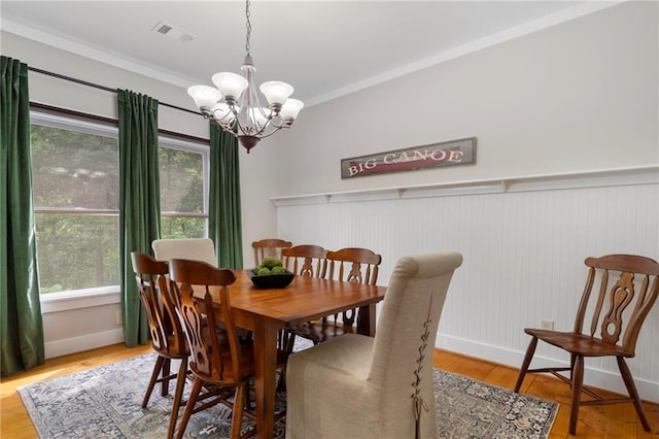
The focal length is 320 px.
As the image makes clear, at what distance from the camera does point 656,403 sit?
207 centimetres

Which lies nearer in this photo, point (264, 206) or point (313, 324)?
point (313, 324)

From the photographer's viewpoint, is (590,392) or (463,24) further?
(463,24)

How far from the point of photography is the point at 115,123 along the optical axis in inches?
120

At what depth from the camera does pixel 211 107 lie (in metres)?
2.00

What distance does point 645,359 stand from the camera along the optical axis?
6.95 ft

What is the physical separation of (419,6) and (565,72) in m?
1.19

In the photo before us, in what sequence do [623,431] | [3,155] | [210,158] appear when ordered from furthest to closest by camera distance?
[210,158], [3,155], [623,431]

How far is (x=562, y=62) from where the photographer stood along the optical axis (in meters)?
2.41

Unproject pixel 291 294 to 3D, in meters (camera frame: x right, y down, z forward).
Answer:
(-0.22, 0.43, 1.87)

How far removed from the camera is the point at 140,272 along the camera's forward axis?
1.78m

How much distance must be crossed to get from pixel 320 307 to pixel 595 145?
2274mm

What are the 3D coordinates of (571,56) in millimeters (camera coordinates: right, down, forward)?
(1776, -1196, 2371)

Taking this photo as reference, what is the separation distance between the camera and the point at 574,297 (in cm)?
235

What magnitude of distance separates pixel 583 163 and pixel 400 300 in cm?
204

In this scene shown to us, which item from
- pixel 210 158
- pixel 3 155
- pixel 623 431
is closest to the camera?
pixel 623 431

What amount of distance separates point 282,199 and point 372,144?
147 cm

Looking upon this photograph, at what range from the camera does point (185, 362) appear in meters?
1.73

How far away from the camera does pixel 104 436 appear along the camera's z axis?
5.71 feet

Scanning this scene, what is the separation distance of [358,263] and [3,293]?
8.73ft

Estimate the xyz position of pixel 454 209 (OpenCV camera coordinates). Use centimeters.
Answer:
(112, -9, 290)

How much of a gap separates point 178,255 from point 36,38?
6.99 feet
